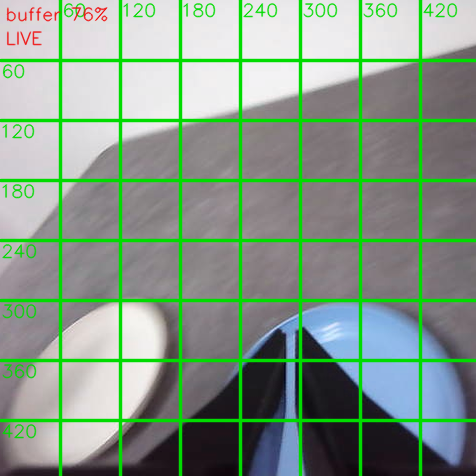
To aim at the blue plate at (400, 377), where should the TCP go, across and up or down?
8.9 cm right, 16.3 cm down
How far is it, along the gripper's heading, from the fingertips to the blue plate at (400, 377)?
19.0 cm
